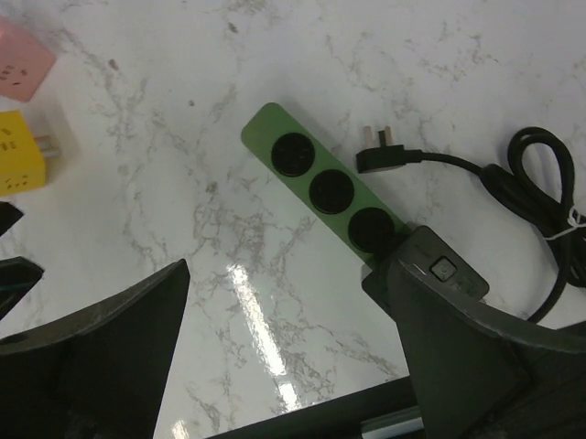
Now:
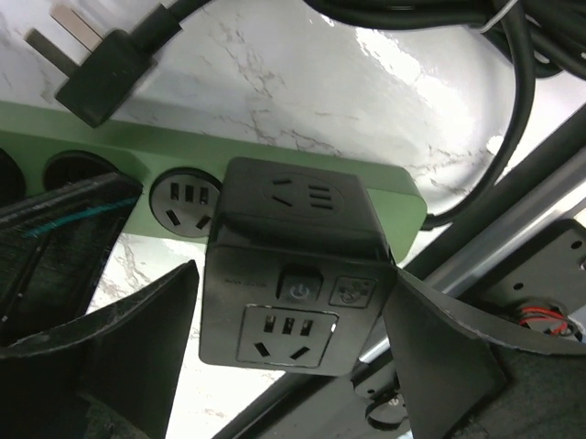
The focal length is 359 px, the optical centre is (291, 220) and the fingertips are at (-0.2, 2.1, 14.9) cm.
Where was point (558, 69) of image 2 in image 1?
[581, 286]
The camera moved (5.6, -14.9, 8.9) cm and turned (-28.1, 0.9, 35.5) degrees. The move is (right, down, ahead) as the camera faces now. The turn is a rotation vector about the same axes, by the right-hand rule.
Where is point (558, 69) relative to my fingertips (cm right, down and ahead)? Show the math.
In image 1: (581, 286)
Lens distortion: small
With the camera's turn undone = (581, 286) rotated by (28.1, -0.9, -35.5) degrees = (542, -96)
Parallax in y = -96 − 69 = -165 px
Pixels from centre = -96 − 220 = -316 px
Depth = (focal length × move down − pixels from centre × move ahead) ÷ parallax = (359 × (-14.9) − (-316) × 8.9) ÷ (-165) = (-5349.1 − (-2812.4)) ÷ (-165) = -2536.7 ÷ (-165) = 15.4 cm
Right of the camera = (x − centre x) × depth ÷ focal length = (558 − 291) × 15.4 ÷ 359 = 11.5 cm
Down from the camera = (y − centre y) × depth ÷ focal length = (69 − 220) × 15.4 ÷ 359 = -6.5 cm
Offset = (right, down, depth) − fingertips = (11.5, -6.5, 15.4) − (-0.2, 2.1, 14.9) = (11.7, -8.6, 0.5) cm
Is that point where the fingertips would close? no
